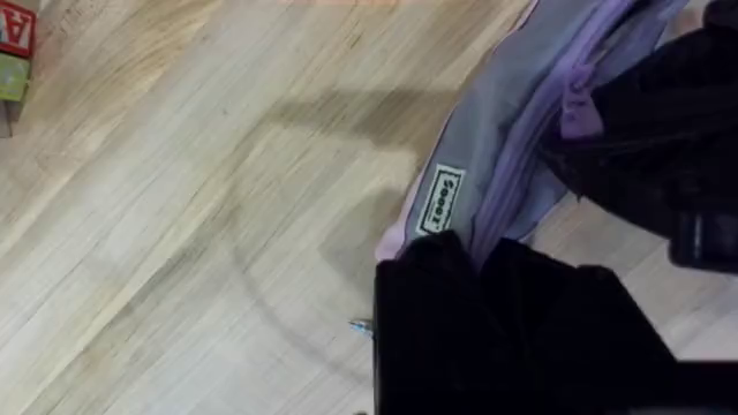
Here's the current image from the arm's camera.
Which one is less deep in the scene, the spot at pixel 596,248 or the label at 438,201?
label at 438,201
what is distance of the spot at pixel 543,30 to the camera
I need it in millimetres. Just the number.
182
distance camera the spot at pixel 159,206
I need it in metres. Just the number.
0.305
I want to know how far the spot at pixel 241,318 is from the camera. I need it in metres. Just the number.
0.311
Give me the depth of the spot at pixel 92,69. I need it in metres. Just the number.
0.297
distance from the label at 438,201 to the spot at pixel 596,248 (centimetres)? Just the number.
15.2
